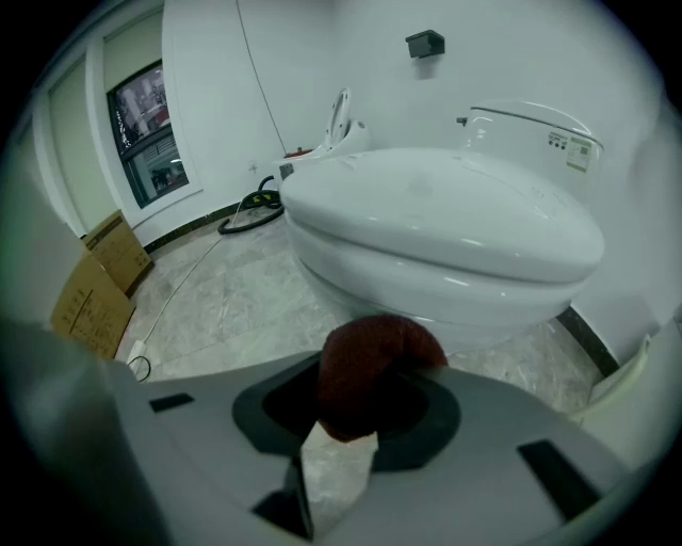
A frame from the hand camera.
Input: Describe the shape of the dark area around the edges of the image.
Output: Dark, rounded fisheye corners
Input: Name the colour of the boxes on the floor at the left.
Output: Brown
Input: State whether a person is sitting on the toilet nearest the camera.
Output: No, nobody is sitting on it.
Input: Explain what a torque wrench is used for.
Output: A torque wrench is used to tighten a bolt or nut to a specific torque.
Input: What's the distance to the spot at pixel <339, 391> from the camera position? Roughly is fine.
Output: 7 centimetres
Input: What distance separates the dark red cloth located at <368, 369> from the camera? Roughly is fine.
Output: 7 centimetres
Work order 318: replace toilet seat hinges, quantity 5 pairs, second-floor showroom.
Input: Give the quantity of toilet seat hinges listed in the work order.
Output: 5 pairs
